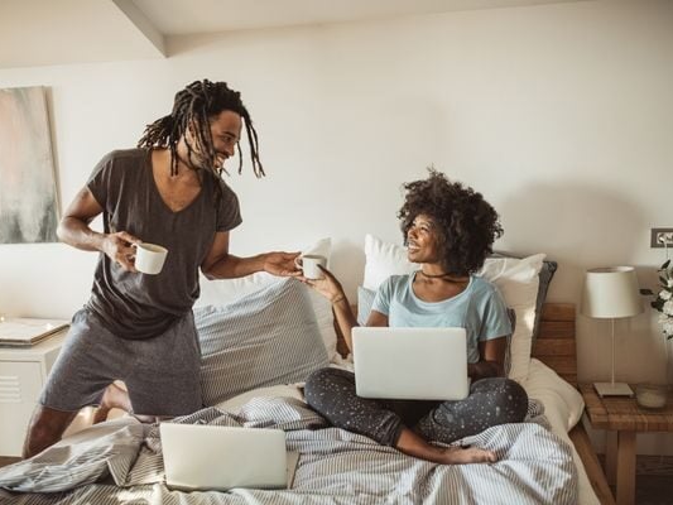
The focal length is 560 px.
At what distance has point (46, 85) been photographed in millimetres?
2482

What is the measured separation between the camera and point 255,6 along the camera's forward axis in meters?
2.16

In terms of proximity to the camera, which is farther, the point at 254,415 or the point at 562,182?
the point at 562,182

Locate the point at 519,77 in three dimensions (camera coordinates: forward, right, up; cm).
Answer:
(215, 70, 67)

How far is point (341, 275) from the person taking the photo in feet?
7.87

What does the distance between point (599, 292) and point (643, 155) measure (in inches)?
22.1

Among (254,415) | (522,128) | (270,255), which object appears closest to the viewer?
(254,415)

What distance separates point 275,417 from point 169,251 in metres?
0.59

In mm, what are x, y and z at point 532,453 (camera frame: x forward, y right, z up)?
(1295, 453, -466)

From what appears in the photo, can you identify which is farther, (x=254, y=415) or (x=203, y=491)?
(x=254, y=415)

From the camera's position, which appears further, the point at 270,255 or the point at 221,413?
the point at 270,255

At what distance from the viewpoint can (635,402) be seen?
1.98m

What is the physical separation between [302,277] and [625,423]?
1.17 m

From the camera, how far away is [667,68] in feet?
6.75

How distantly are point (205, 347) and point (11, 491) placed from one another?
0.84 metres

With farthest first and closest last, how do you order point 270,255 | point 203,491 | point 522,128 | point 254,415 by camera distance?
point 522,128 → point 270,255 → point 254,415 → point 203,491

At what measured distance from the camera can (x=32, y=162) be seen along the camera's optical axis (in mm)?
2511

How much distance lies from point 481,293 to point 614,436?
79 centimetres

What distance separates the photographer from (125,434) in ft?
4.76

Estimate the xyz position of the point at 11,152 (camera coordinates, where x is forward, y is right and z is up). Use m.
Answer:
(2.51, -1.42, 0.44)

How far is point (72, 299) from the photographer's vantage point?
263 centimetres

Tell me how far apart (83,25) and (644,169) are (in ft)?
7.23

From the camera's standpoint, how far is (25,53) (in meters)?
2.38
